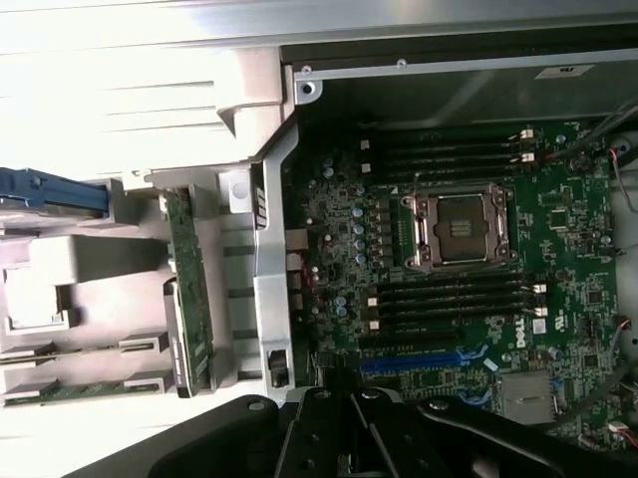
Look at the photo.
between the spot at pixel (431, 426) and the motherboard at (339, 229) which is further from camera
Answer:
That would be the motherboard at (339, 229).
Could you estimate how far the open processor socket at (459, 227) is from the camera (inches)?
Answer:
Maybe 13.9 inches.
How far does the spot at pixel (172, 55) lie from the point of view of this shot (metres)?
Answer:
Maybe 0.367 metres.
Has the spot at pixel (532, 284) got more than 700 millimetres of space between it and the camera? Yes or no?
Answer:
No.
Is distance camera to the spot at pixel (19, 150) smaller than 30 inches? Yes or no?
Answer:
Yes.
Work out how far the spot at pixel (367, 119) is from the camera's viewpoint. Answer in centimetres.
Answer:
32.5 centimetres from the camera.
